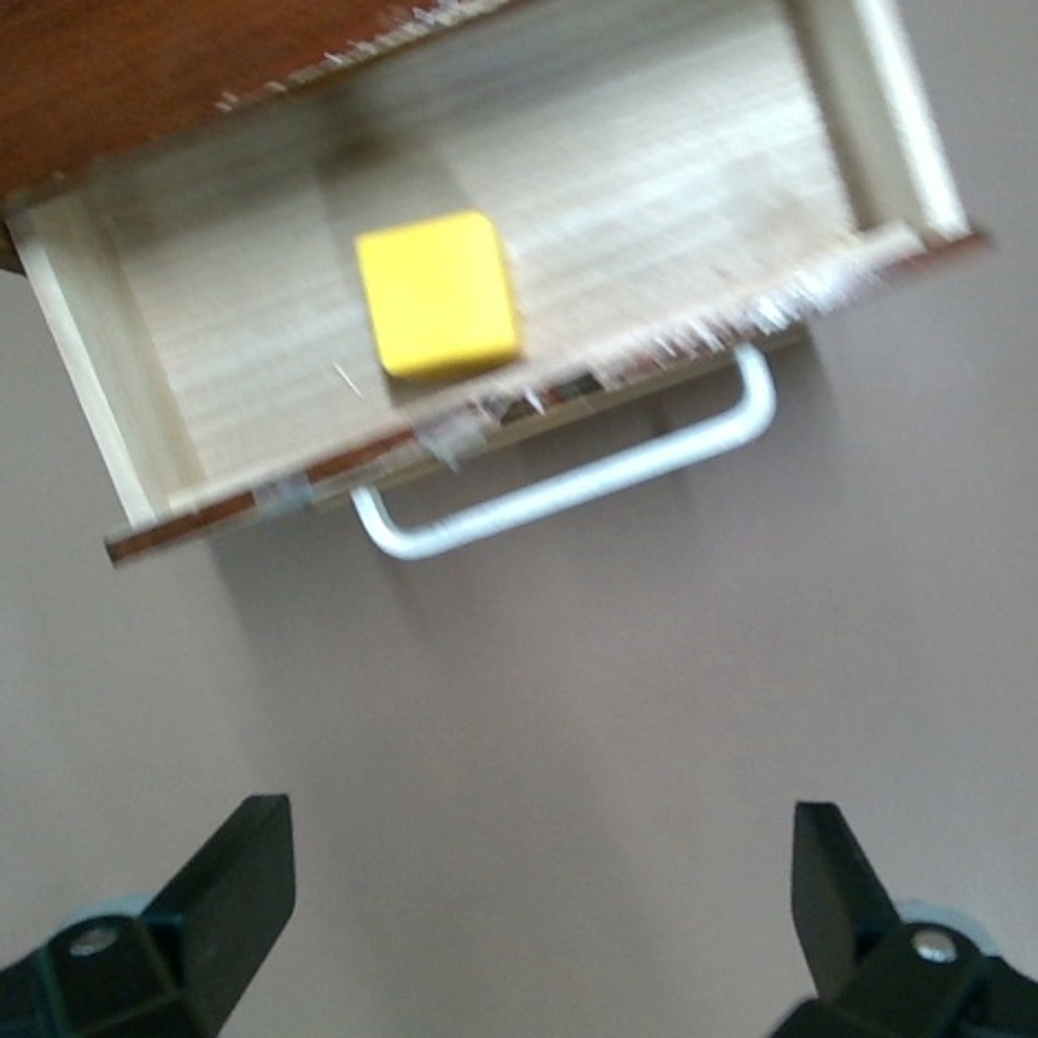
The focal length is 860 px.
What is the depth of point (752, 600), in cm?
47.8
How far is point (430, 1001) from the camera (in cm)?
49.2
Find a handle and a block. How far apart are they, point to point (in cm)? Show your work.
Handle: at (721, 433), depth ~ 34.0 cm
Block: at (437, 287), depth ~ 31.1 cm
Offset in the image plane ~ 11.9 cm
Depth offset = 34.0 - 31.1 = 2.9 cm
Straight-line distance = sqrt(offset in the image plane**2 + depth offset**2) = sqrt(11.9**2 + 2.9**2) = 12.2 cm
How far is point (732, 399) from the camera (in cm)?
47.4
